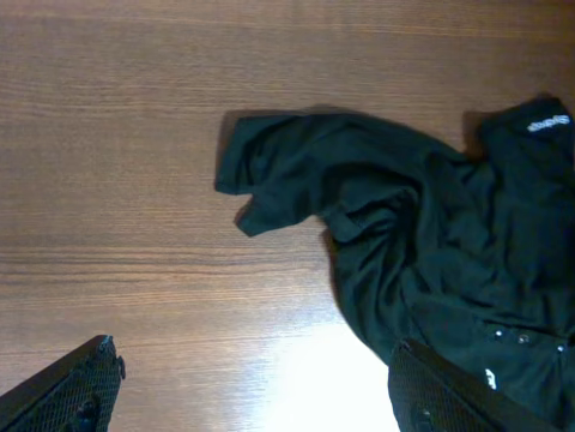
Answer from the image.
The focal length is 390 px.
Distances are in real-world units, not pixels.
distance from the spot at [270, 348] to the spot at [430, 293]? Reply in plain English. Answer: The estimated distance from the spot at [430, 293] to the spot at [270, 348] is 18.8 centimeters.
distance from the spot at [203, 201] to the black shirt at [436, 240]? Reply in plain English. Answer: The estimated distance from the black shirt at [436, 240] to the spot at [203, 201] is 25.5 centimeters.
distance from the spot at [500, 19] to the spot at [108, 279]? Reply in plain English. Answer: The estimated distance from the spot at [108, 279] to the spot at [500, 19] is 56.7 centimeters.
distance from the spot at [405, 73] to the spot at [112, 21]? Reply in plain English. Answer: The estimated distance from the spot at [112, 21] to the spot at [405, 73] is 33.9 centimeters.
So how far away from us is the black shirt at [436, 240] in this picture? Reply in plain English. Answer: The z-distance from the camera to the black shirt at [436, 240] is 43.4 centimeters.
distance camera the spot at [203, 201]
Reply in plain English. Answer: The spot at [203, 201] lies at roughly 41.3 centimeters from the camera.
